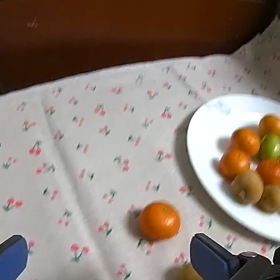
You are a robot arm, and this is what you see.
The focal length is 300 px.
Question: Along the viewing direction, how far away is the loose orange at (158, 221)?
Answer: The depth is 23.0 cm.

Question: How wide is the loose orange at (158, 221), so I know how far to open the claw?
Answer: Best guess: 3.5 cm.

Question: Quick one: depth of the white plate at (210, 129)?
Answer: I'd estimate 31.9 cm.

